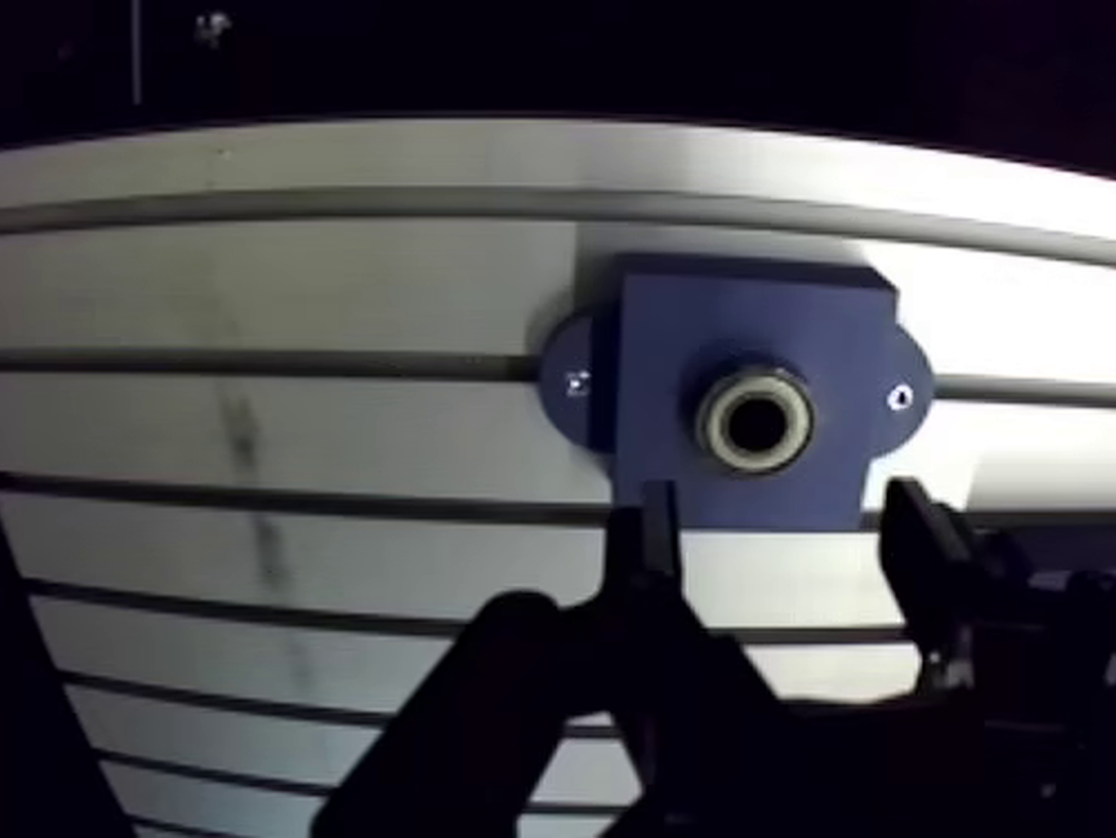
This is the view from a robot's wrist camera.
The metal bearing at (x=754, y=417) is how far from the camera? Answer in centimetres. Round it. Around 23 cm.
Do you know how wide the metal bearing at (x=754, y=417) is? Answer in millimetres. The metal bearing at (x=754, y=417): about 32 mm.
